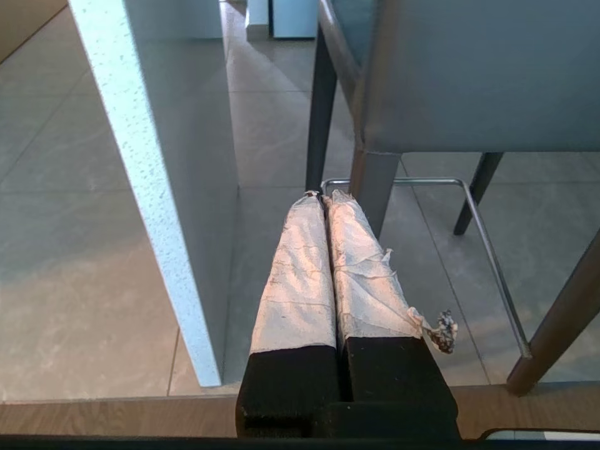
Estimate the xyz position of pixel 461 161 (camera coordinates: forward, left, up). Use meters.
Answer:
(1.271, -0.498, 0.196)

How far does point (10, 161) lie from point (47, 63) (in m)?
0.73

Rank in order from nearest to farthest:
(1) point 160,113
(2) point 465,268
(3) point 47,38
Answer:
(1) point 160,113 < (2) point 465,268 < (3) point 47,38

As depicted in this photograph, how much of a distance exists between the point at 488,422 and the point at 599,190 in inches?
32.98

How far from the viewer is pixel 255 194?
3.699 ft

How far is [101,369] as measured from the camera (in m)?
0.74

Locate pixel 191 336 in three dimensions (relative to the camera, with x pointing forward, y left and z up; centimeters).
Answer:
(60.3, 16.4, -16.8)

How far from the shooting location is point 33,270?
896 mm

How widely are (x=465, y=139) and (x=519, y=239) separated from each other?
31.20 inches

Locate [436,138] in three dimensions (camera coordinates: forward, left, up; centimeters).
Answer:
(36.0, -11.9, 7.6)

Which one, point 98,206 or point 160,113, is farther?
point 98,206

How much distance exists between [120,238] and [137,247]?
0.06 meters

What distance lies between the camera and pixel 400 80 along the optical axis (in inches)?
12.50

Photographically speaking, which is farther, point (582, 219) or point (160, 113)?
point (582, 219)

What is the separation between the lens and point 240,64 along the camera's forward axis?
1730 millimetres

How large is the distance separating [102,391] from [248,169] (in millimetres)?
710

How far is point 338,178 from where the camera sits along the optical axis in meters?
1.20

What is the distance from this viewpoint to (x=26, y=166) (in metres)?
1.17

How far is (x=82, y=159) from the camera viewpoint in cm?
120.4

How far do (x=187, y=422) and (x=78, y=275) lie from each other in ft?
1.41

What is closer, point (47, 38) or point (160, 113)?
point (160, 113)

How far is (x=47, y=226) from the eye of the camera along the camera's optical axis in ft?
3.27

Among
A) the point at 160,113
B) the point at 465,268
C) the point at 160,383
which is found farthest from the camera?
the point at 465,268
